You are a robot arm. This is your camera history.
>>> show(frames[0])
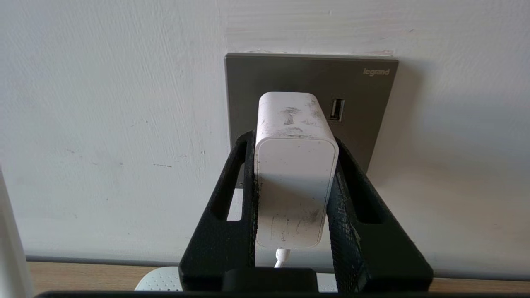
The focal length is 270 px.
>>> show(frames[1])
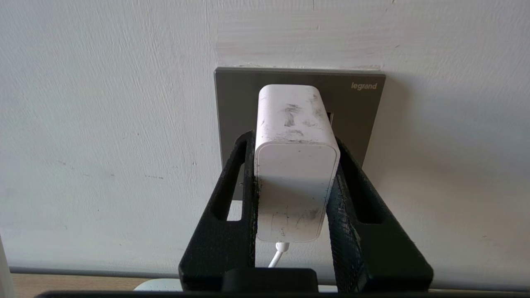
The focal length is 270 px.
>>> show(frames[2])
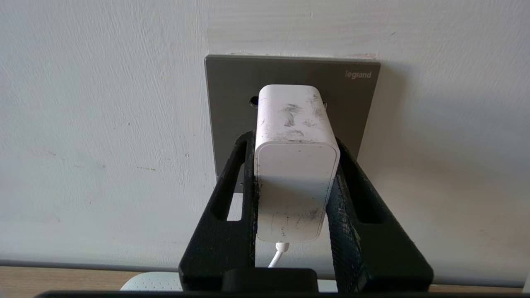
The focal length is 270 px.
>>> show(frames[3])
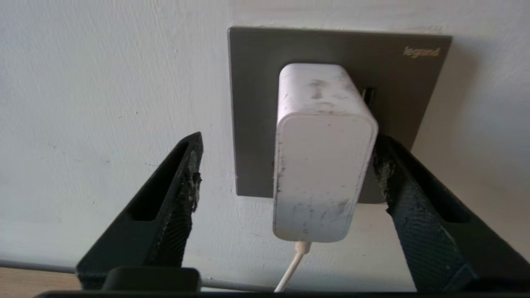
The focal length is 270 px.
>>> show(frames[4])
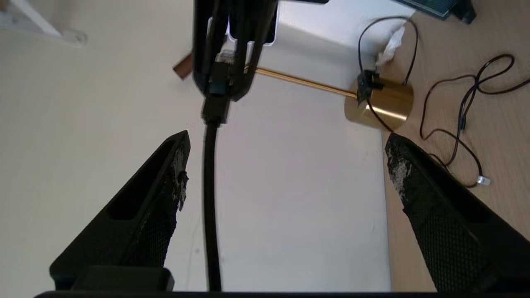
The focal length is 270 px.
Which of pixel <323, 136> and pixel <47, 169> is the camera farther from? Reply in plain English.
My answer is pixel <323, 136>.
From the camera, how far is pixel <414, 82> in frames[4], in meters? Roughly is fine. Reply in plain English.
Roughly 0.60 meters from the viewpoint.
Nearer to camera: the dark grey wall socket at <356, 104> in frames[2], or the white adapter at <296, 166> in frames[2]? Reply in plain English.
The white adapter is closer to the camera.
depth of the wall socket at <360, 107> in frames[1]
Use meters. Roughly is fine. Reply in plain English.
The camera is 0.15 meters from the wall socket at <360, 107> in frames[1].
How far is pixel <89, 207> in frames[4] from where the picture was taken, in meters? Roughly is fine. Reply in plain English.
0.46 meters, roughly.
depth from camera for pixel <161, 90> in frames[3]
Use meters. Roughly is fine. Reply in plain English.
0.14 meters or so.
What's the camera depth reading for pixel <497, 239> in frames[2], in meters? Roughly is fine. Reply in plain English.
It's roughly 0.22 meters from the lens.
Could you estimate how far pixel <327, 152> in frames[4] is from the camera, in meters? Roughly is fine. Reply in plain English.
It's 0.61 meters away.
